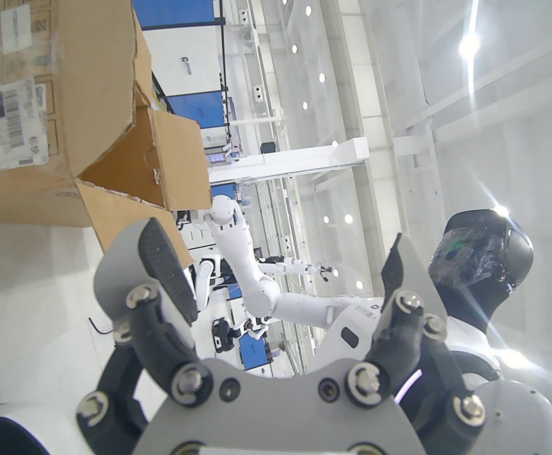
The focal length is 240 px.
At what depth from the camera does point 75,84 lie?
0.615 feet

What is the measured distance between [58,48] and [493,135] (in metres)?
4.574

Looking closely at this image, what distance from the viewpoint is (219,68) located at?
323.2 cm

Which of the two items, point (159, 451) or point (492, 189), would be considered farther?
point (492, 189)

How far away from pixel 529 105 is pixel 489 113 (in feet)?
1.745

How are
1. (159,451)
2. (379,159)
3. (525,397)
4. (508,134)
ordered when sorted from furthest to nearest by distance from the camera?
(379,159) > (508,134) > (525,397) > (159,451)

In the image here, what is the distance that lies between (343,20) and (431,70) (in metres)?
2.242

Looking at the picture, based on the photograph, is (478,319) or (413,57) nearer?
(478,319)

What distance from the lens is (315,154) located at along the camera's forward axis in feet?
18.353

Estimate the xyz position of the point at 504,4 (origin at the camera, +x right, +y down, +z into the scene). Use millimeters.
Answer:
(2910, -2848, 2445)

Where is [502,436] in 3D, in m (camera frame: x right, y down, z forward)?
(0.252, 0.236, 0.225)

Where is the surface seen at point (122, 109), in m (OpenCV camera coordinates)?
(-0.107, -0.081, 0.159)

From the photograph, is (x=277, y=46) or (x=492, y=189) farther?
(x=277, y=46)

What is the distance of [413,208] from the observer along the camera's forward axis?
16.008ft

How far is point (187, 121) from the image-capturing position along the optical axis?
0.577 m

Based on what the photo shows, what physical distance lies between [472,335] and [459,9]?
4.857 meters

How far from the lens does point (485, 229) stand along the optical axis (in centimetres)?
48.1

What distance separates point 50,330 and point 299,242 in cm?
681.0

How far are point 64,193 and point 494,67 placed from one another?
4.682 m

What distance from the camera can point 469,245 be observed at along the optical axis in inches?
19.27

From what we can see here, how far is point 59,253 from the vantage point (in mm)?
387

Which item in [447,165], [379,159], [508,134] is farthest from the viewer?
[379,159]

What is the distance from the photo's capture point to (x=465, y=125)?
3.482 metres
